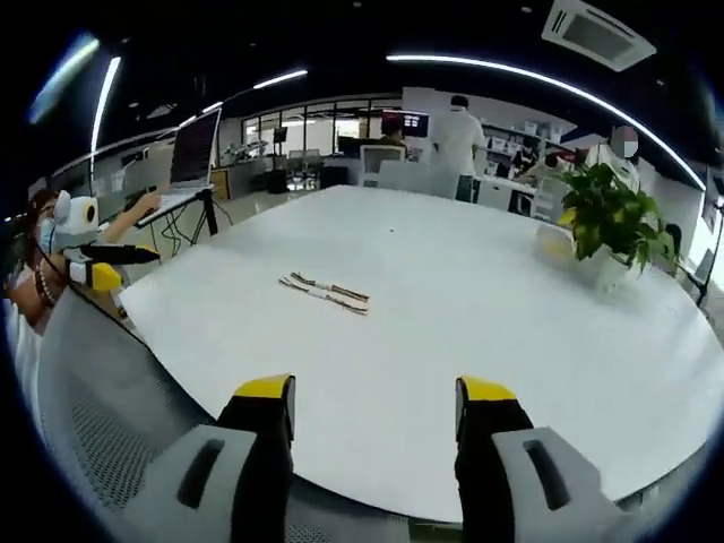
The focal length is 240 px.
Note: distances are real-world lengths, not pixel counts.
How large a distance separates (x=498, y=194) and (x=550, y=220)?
738mm

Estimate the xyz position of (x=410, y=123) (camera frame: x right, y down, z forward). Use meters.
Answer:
(0.588, -2.216, 2.965)

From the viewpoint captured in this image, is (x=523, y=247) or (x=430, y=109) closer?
(x=523, y=247)

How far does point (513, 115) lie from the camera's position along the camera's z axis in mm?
3946

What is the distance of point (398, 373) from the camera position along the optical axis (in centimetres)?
25.9

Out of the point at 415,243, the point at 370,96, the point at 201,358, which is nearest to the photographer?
the point at 201,358

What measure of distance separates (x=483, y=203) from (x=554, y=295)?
2.602 m

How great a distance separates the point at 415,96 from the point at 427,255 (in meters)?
5.993

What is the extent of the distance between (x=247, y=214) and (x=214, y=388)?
11.795ft

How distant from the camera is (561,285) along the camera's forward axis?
436 millimetres

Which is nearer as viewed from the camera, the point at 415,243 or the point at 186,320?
the point at 186,320

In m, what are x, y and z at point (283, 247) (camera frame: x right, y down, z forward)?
(-0.208, -0.067, 0.545)

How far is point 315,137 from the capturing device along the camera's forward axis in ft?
17.107

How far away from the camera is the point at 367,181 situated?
7.884 feet

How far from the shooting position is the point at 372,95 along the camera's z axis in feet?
15.678

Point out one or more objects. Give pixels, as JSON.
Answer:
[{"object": "potted plant", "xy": [608, 226]}]

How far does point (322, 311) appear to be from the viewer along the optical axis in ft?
1.156

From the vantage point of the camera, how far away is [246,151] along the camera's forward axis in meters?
4.439
